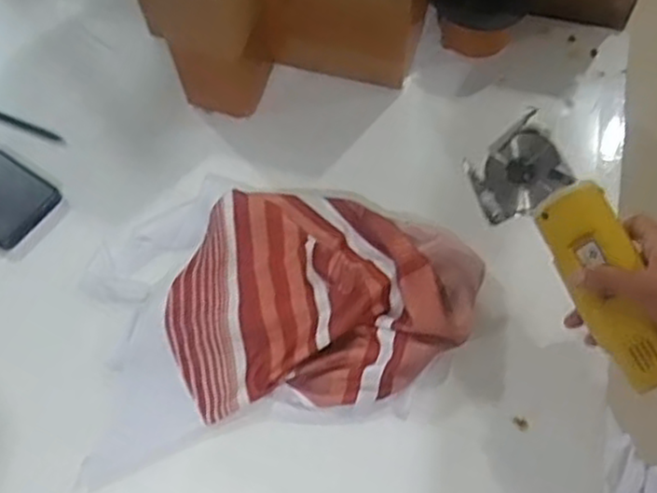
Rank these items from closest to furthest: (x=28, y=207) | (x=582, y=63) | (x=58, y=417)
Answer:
(x=58, y=417), (x=28, y=207), (x=582, y=63)

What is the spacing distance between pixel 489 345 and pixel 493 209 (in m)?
0.13

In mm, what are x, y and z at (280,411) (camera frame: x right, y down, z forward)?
(-41, 144, 651)

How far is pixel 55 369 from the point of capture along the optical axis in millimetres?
681

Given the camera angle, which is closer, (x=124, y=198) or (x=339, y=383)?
(x=339, y=383)

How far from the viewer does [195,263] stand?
709mm

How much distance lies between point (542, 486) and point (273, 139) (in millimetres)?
436

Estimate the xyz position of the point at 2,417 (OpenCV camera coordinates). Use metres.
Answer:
(-0.281, 0.148, 0.665)

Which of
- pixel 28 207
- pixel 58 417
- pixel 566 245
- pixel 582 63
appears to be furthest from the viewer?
pixel 582 63

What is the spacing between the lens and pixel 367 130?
80.2 cm

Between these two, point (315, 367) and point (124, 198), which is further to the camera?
point (124, 198)

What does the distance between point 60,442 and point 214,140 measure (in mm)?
331

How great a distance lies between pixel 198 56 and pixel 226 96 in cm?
6.6

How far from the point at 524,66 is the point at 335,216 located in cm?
28.7

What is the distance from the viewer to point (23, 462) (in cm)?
64.6

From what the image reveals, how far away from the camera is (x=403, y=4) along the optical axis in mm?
708

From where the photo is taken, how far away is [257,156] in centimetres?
78.3

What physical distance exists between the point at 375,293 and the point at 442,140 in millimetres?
245

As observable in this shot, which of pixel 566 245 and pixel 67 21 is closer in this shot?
pixel 566 245

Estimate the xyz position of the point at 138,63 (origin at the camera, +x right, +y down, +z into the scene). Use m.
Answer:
(-0.211, -0.204, 0.842)

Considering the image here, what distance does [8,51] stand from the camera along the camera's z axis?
854 millimetres

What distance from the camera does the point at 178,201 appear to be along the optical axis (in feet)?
2.48

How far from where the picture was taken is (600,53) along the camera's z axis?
81.9cm
